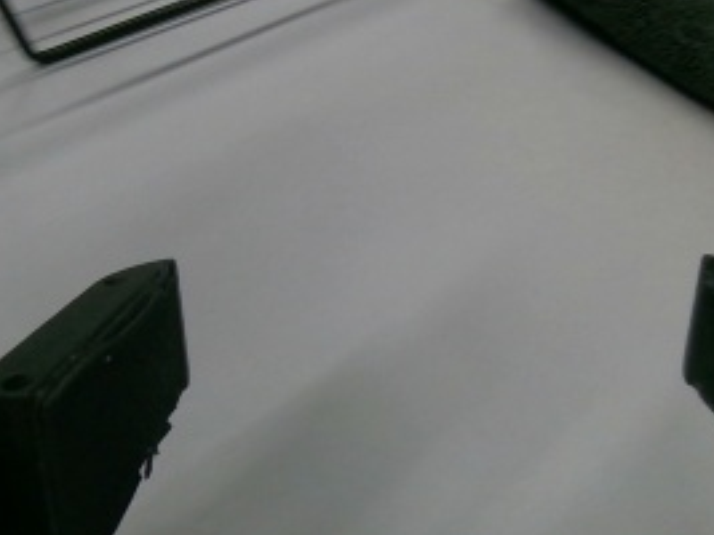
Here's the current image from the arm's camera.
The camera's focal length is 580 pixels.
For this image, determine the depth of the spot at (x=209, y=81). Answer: 8.0 inches
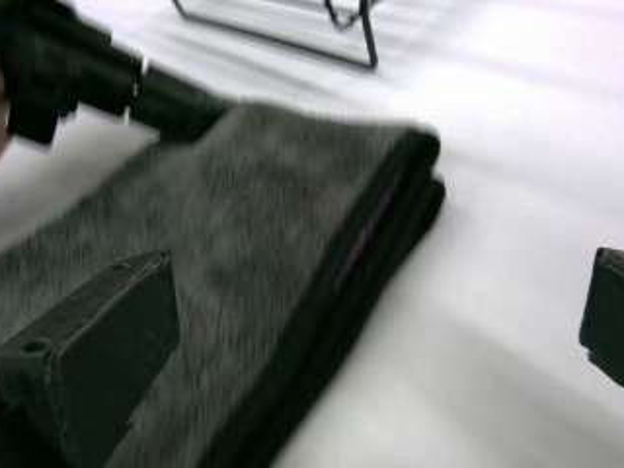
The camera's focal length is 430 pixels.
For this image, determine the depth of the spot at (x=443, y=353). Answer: 5.3 inches
